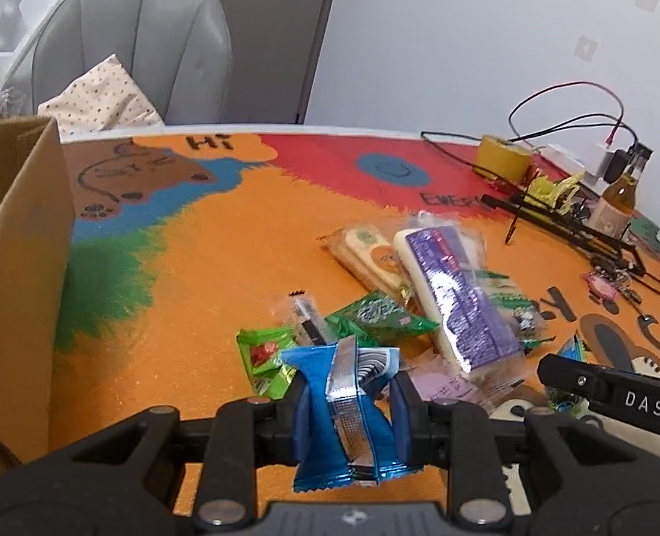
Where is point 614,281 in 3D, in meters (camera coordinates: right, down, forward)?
(0.329, 0.014, 0.442)

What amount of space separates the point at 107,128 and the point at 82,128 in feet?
0.193

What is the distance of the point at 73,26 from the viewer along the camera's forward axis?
0.798 meters

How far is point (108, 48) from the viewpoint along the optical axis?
0.877m

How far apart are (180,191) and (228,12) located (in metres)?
1.701

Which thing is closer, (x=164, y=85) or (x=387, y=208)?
(x=387, y=208)

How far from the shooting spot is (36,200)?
186mm

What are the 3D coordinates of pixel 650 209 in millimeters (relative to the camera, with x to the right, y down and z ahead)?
(659, -125, 743)

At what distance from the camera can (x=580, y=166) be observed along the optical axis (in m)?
0.747

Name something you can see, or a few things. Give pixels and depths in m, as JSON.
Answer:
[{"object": "round table", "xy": [214, 258], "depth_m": 0.327}, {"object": "grey padded chair", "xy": [136, 49], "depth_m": 0.919}, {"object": "dotted cushion", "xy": [102, 100], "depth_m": 0.867}, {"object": "blue snack packet", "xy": [346, 414], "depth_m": 0.124}]

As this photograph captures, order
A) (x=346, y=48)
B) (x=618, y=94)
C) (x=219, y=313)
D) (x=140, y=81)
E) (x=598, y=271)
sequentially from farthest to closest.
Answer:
(x=346, y=48) → (x=140, y=81) → (x=618, y=94) → (x=598, y=271) → (x=219, y=313)

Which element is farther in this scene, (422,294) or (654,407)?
(422,294)

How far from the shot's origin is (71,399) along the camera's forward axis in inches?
7.96

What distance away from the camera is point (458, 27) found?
1.176 metres

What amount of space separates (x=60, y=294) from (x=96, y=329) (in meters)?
0.035

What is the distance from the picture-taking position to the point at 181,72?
0.948 m

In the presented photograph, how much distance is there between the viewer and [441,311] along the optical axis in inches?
10.98

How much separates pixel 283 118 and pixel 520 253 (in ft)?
6.260
